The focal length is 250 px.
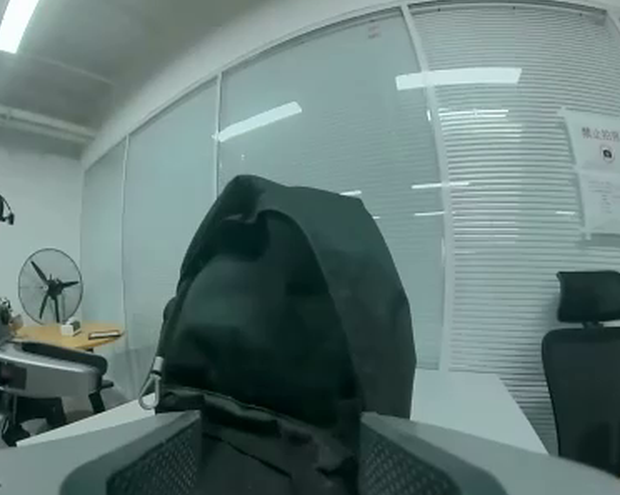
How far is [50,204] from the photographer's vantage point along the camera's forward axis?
1896 millimetres

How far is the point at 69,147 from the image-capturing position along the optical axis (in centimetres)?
211.9

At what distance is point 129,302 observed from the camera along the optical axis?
158.9 cm

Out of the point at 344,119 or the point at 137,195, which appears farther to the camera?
the point at 137,195

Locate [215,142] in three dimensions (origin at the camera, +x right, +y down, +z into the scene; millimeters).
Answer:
(-521, -617, 1362)

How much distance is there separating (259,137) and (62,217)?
2.48 meters

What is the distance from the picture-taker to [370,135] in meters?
1.03

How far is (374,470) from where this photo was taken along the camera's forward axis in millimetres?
78

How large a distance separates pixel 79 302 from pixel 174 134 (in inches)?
73.49

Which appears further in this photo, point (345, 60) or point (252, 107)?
point (252, 107)

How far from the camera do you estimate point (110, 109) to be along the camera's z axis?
79.31 inches

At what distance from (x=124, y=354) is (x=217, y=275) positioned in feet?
6.85

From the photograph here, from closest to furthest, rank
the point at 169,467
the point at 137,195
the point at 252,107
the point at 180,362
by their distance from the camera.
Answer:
the point at 169,467
the point at 180,362
the point at 252,107
the point at 137,195

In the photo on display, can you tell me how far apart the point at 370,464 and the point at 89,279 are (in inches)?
113.66

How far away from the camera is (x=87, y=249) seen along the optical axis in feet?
6.54

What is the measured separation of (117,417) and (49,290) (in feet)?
7.74

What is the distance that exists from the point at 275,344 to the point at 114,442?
0.15m

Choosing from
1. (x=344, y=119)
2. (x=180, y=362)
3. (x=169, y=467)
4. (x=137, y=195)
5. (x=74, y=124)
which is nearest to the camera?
(x=169, y=467)

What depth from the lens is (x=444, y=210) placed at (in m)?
0.90

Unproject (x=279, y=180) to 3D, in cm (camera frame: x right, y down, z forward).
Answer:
(-13.9, -31.4, 117.6)

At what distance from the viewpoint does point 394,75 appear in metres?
1.01

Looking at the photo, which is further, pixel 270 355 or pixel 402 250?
pixel 402 250

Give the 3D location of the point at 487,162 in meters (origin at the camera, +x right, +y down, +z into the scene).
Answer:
(0.650, -0.327, 0.845)
